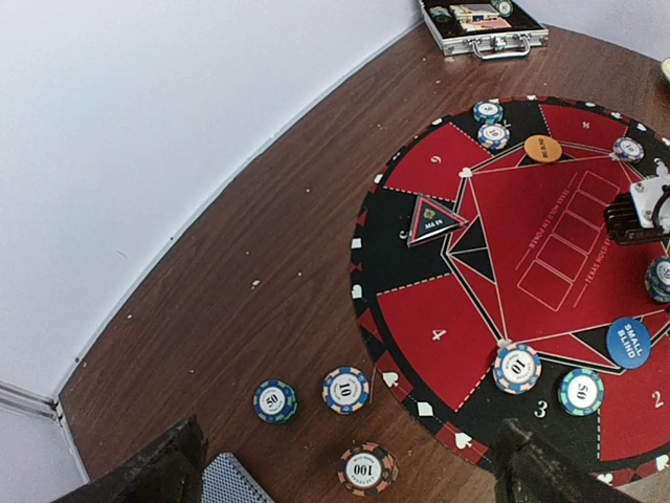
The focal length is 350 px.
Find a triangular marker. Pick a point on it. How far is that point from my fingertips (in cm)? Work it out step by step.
Where the fingertips would meet: at (348, 444), depth: about 9.3 cm
Triangular marker: at (433, 220), depth: about 36.7 cm
Ahead = object depth - fingertip depth = 36.7 - 9.3 = 27.4 cm
Right of the fingertips: about 9.4 cm
Down from the fingertips: about -9.7 cm
Distance = sqrt(ahead^2 + right^2 + down^2) = sqrt(27.4^2 + 9.4^2 + (-9.7)^2) = 30.5 cm
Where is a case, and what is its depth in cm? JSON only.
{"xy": [510, 42], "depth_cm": 49.5}
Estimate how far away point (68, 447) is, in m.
0.355
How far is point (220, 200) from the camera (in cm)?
49.6
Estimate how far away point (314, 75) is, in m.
0.553
